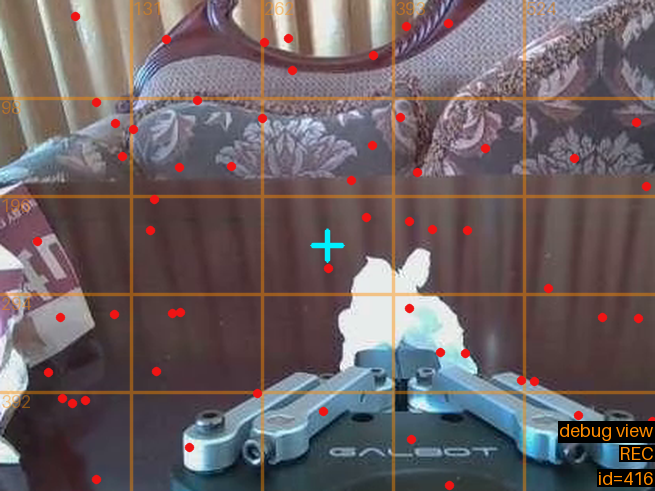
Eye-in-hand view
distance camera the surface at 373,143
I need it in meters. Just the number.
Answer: 1.36
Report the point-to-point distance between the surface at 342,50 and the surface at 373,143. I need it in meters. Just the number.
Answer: 0.82
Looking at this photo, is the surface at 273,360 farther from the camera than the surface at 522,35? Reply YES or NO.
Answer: NO.
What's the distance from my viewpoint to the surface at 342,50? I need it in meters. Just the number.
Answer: 2.04
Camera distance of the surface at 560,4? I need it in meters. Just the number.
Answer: 1.33
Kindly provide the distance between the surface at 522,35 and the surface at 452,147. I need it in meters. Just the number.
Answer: 0.34
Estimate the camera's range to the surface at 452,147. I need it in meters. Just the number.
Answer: 1.29
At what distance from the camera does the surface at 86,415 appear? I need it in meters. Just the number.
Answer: 0.23
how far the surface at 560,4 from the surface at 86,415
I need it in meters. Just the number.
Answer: 1.40
